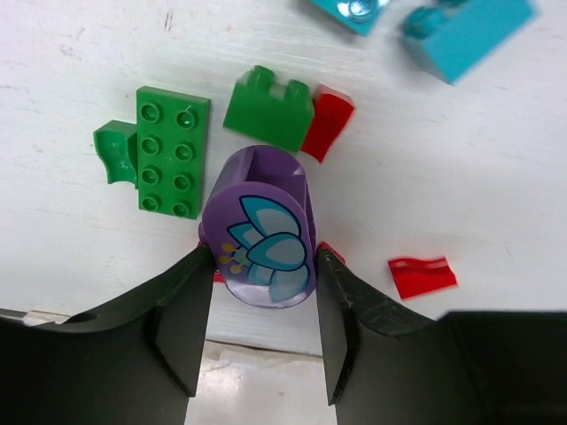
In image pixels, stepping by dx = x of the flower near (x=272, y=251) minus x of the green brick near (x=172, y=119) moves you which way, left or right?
right
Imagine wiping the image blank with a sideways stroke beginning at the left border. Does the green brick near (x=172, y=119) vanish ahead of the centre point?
yes
